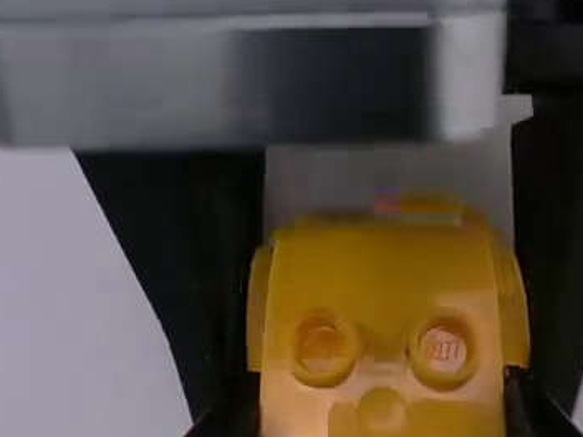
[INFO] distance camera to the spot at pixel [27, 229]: 17.9 centimetres
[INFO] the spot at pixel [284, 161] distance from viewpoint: 18.2 centimetres
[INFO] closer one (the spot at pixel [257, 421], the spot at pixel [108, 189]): the spot at pixel [257, 421]
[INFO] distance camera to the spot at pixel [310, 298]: 9.0 centimetres
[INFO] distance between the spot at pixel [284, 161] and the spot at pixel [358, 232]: 9.0 centimetres
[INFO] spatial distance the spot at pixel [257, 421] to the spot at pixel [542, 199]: 6.0 centimetres
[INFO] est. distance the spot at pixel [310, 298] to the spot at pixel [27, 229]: 11.4 centimetres
